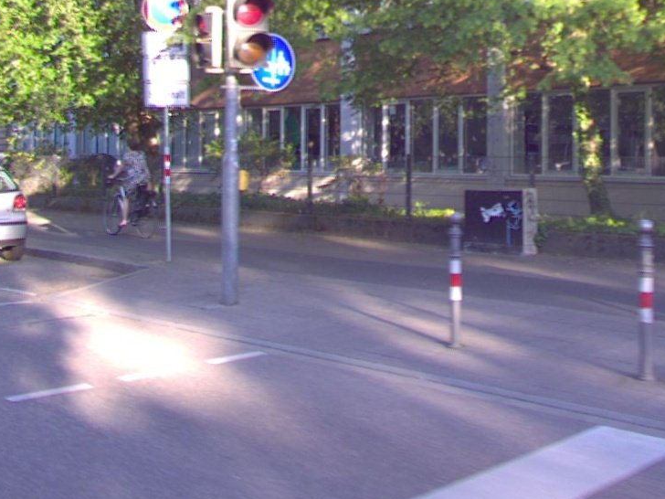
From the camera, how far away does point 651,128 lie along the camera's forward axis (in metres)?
16.0

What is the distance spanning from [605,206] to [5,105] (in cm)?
1314

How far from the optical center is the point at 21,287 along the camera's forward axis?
14165 mm

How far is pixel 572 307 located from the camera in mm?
9919

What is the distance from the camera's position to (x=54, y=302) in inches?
489

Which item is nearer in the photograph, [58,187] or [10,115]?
[10,115]

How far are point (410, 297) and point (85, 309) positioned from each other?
394 centimetres

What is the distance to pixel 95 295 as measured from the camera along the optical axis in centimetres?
1317

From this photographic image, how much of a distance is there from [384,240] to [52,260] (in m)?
6.11

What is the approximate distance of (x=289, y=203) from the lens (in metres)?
23.9

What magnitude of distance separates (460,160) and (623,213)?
806 centimetres

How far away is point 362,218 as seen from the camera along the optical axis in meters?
17.7

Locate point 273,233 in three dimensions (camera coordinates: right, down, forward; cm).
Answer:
(-106, -31, 1756)

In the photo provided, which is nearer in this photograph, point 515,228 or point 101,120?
point 515,228

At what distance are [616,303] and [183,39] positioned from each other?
6.51 meters

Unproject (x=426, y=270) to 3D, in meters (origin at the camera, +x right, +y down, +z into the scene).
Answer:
(1.46, 0.30, 13.95)

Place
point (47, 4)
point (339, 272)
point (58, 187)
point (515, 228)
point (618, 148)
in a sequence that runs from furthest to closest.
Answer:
point (58, 187) → point (47, 4) → point (618, 148) → point (339, 272) → point (515, 228)

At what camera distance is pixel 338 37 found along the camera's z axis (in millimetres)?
14573

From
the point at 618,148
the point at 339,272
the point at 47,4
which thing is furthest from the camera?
the point at 47,4

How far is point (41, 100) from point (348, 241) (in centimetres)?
811

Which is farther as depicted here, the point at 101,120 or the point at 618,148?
the point at 101,120

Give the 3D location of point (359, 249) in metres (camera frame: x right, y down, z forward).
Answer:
(0.49, 0.00, 15.64)

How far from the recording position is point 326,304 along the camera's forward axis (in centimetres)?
1088
